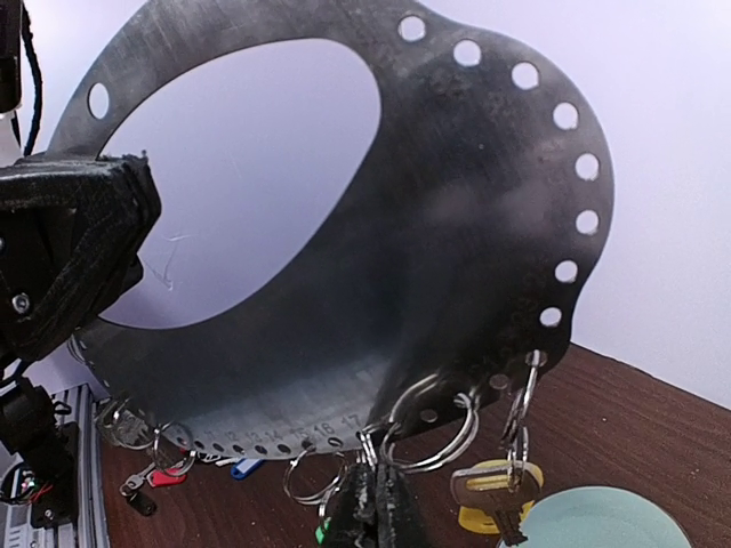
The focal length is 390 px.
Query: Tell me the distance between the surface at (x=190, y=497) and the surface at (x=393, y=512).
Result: approx 40.9 cm
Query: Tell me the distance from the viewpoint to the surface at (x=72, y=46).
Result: It's roughly 40.3 cm from the lens.
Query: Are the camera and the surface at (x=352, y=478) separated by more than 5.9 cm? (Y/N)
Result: Y
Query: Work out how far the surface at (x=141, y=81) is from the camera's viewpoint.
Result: Roughly 6.8 cm.
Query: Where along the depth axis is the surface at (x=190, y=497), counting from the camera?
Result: Depth: 35.4 cm.
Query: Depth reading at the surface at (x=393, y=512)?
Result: I'd estimate 6.8 cm.
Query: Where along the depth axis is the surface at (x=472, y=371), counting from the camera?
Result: 7.8 cm, roughly.
